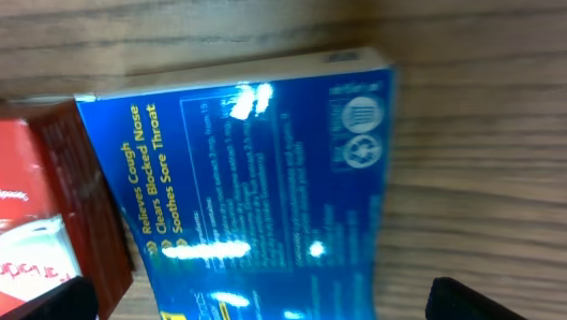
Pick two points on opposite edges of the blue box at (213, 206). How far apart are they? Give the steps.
True size ~ 7.4 cm
Opposite edges: (120, 207), (380, 205)
Size in the image = sqrt((380 - 120)**2 + (207 - 205)**2) = 260 px
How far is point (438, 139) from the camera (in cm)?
11.6
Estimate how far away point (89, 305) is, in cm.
9.3
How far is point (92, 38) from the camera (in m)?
0.113
